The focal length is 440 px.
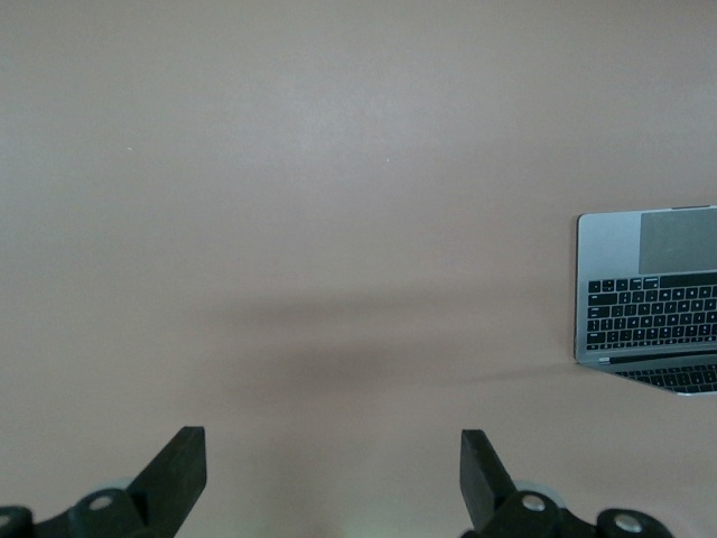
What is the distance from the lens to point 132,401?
60.5 cm

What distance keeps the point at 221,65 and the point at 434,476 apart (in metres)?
0.632

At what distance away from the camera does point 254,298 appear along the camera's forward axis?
1.918 feet

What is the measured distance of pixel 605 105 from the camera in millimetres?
554

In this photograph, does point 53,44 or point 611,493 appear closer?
point 53,44

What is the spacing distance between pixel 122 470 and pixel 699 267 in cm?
86.1

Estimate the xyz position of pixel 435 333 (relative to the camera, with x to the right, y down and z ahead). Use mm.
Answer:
(101, 82, 600)

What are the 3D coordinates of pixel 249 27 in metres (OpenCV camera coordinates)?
(-0.138, -0.301, 0.527)

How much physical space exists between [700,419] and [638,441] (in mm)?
96

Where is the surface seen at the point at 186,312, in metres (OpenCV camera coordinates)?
(-0.237, 0.052, 0.585)

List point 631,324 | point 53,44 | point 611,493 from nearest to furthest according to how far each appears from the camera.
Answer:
point 53,44 → point 631,324 → point 611,493

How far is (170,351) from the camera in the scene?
594 millimetres

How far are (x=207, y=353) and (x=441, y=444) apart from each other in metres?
0.358

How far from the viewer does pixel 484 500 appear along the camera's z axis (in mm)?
121

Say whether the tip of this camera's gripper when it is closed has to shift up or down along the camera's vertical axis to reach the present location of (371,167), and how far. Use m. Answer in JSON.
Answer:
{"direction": "up", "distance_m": 0.199}

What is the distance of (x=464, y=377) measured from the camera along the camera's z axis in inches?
24.10

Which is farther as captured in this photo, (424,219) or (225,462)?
(225,462)

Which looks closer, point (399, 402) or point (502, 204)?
point (502, 204)

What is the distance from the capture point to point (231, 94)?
1.770ft

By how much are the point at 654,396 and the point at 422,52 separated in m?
0.580

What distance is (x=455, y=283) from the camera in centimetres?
58.9

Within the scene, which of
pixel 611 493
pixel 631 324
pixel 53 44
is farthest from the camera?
pixel 611 493

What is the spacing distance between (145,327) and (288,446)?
0.854 feet

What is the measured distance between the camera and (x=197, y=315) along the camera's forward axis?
23.09 inches

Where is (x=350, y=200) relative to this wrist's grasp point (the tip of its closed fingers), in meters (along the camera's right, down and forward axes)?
(-0.005, -0.158, 0.402)

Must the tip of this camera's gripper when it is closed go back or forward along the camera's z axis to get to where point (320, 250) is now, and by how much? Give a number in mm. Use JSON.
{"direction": "forward", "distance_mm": 412}

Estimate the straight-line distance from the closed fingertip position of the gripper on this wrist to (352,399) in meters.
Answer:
0.463
